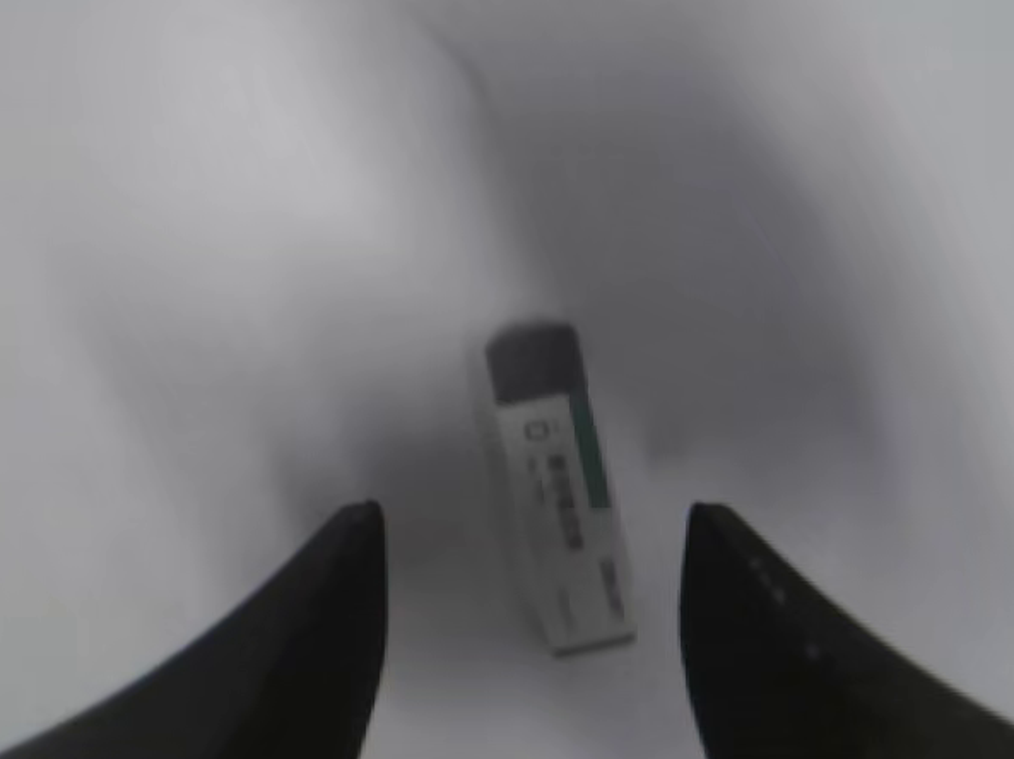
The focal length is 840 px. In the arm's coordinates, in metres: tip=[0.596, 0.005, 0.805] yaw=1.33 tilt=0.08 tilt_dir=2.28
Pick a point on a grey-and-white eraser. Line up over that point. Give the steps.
Grey-and-white eraser: at (573, 558)
Where the gripper would land: (524, 495)
Offset right in the picture ≈ 0.009 m
Offset up in the picture ≈ -0.011 m
Picture right, in the arm's axes = (cos(yaw), sin(yaw)) = (cos(1.33), sin(1.33)) = (0.238, 0.971)
Picture up, in the arm's axes = (-sin(yaw), cos(yaw)) = (-0.971, 0.238)
Move = offset right * picture right + offset up * picture up = 0.009 * (0.238, 0.971) + (-0.011) * (-0.971, 0.238) = (0.013, 0.006) m
Goal = tip + move = (0.596, 0.005) + (0.013, 0.006) = (0.609, 0.011) m
Distance to move = sqrt(0.013^2 + 0.006^2) = 0.014 m
Lined up before moving (within 0.02 m)? 0.014 < 0.02, so yes
